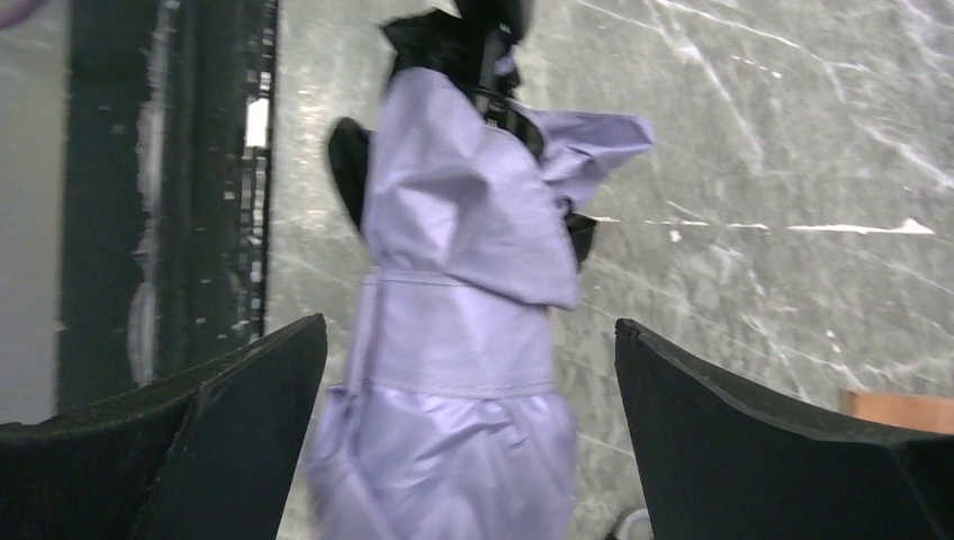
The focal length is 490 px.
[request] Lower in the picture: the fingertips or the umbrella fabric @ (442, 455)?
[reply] The umbrella fabric @ (442, 455)
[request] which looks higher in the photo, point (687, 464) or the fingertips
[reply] The fingertips
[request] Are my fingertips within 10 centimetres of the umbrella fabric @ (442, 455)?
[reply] Yes
